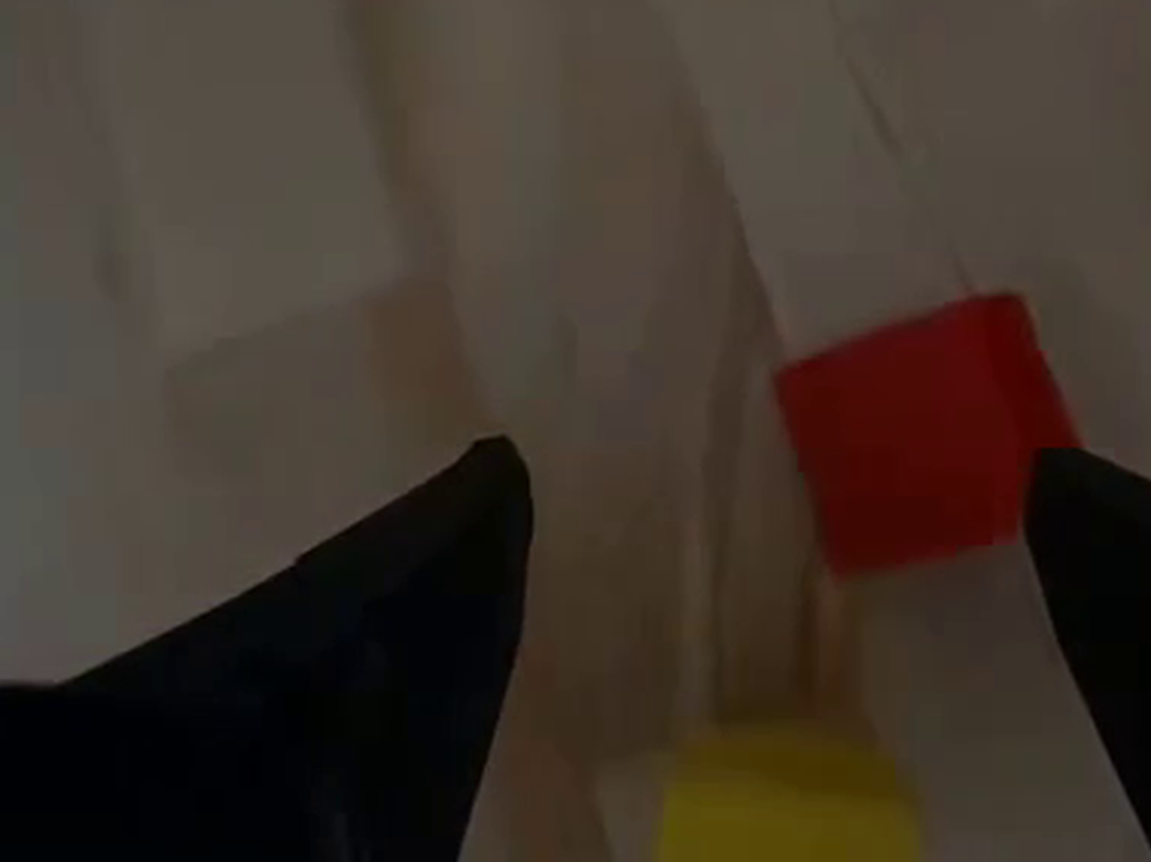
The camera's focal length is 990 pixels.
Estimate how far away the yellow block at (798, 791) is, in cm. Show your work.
Real span ~ 2.7 cm
Edges: (662, 791), (905, 791)
Span in pixels = 905 - 662 = 243 px
Distance = focal length * real span / span in pixels = 990 * 2.7 / 243 = 11.0 cm
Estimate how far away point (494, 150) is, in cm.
15.6
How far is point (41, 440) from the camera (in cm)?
15.3
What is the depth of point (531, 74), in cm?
15.8
